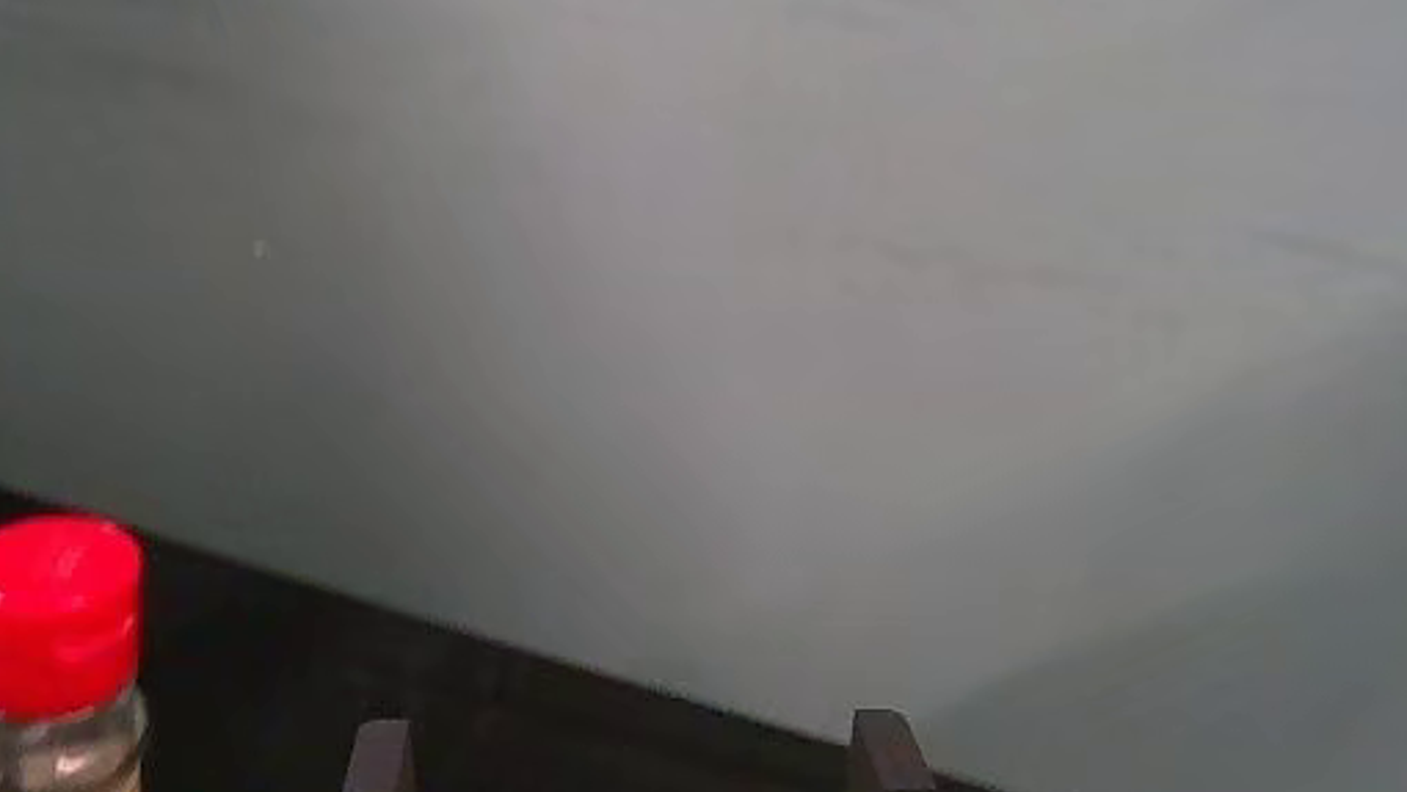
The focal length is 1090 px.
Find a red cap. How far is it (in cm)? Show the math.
Position in the image: (51, 583)
Edge pixels: (51, 517), (51, 716)
Size in pixels = 716 - 517 = 199 px
Actual size: about 3.5 cm
Distance from the camera = focal length * actual size / size in pixels = 1090 * 3.5 / 199 = 19.2 cm
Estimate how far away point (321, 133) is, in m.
0.731
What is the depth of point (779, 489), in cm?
73.4
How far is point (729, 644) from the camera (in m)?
0.784
